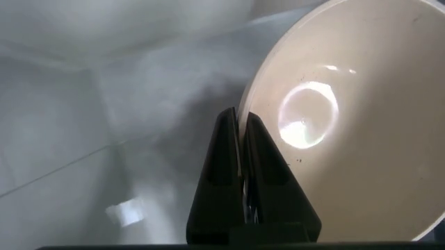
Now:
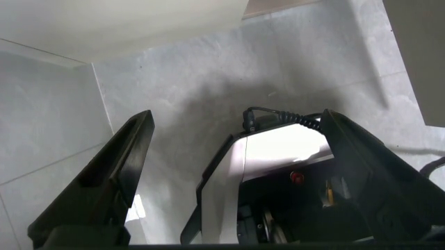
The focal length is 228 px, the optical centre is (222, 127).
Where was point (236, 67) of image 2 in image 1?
[238, 68]
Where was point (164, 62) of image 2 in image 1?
[167, 64]
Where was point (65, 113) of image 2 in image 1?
[71, 116]
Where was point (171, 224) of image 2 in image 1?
[174, 223]
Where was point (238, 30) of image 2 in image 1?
[240, 32]
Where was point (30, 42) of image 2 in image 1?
[43, 47]
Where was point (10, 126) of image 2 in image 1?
[22, 130]
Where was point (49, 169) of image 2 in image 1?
[58, 172]
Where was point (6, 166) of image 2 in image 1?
[20, 169]
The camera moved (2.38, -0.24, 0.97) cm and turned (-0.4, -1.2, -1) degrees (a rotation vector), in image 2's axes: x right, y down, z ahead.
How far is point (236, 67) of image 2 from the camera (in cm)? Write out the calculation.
In image 1: (238, 68)
Lens distortion: small
Corrected for the turn = (238, 68) rotated by (0.4, 1.2, 1) degrees = (244, 67)
Parallax in x = 244 - 236 = 8 px, too small to triangulate
Estimated depth: about 67.1 cm
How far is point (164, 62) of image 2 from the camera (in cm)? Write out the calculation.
In image 1: (167, 64)
Lens distortion: small
Corrected for the turn = (167, 64) rotated by (0.4, 1.2, 1) degrees = (173, 62)
Parallax in x = 173 - 164 = 9 px, too small to triangulate
Estimated depth: about 64.9 cm
